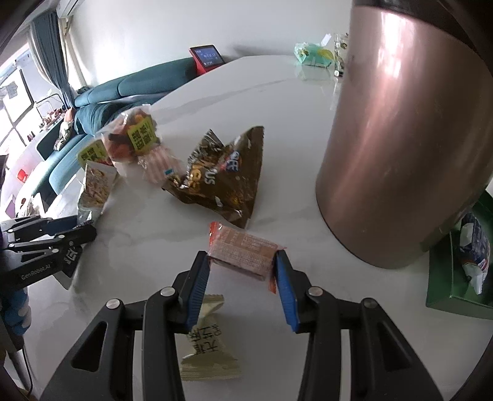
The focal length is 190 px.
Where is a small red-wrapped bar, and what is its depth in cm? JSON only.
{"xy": [243, 253], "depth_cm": 11.5}
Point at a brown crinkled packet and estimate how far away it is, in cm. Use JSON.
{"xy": [221, 178], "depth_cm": 14.7}
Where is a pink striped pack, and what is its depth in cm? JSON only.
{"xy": [160, 164], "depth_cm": 19.4}
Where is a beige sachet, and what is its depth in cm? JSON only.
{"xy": [205, 345], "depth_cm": 9.2}
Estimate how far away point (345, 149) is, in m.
0.11
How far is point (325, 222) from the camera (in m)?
0.15
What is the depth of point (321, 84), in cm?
35.2
